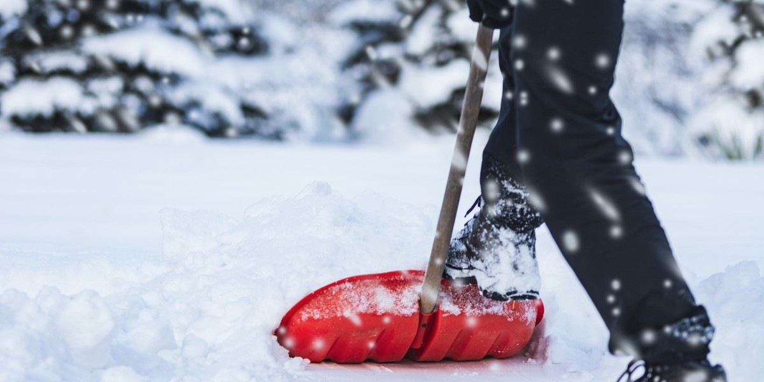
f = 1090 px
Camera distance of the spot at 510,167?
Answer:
203.2 cm.
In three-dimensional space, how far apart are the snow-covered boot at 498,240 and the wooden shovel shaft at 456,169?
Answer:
19.0 cm.
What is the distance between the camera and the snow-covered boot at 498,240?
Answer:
206.5 cm.
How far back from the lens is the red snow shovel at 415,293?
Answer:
209.0 cm.
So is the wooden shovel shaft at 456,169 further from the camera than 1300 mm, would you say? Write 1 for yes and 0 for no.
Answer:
1
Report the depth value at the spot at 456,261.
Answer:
211.3 cm.
